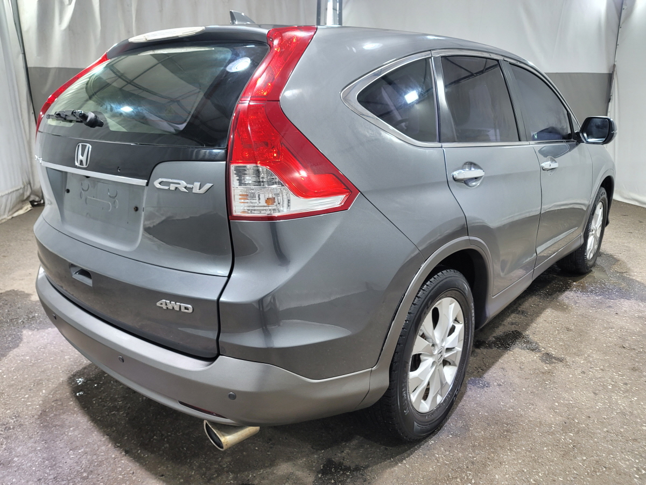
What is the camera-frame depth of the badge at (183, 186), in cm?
126.6
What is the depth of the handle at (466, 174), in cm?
171.5
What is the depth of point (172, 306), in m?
1.305
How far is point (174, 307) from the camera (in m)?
1.305
